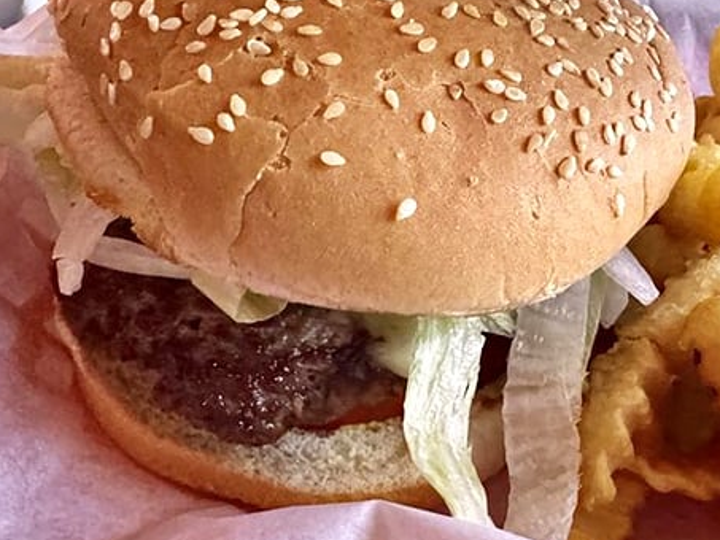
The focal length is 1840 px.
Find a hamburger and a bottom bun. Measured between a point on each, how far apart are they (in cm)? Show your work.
Hamburger: at (344, 188), depth ≈ 29.7 cm
Bottom bun: at (269, 462), depth ≈ 32.6 cm
Difference across the image ≈ 5.0 cm
Depth difference = 32.6 - 29.7 = 2.9 cm
Straight-line distance = sqrt(difference across the image^2 + depth difference^2) = sqrt(5.0^2 + 2.9^2) = 5.8 cm
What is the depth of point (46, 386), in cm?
34.2
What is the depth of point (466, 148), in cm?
30.3
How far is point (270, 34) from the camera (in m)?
0.305
